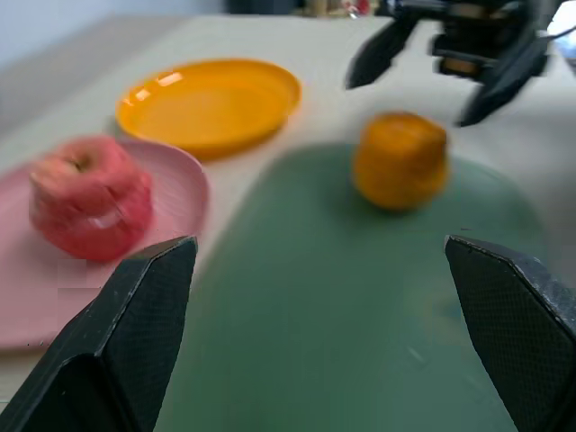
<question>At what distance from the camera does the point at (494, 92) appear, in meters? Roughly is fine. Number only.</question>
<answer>0.19</answer>
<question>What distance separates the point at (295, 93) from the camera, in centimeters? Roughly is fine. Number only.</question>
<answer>40</answer>
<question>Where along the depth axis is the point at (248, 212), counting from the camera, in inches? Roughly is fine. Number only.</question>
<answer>11</answer>
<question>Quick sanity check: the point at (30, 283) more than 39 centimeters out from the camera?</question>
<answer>no</answer>
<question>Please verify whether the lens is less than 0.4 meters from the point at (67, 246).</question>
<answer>yes</answer>
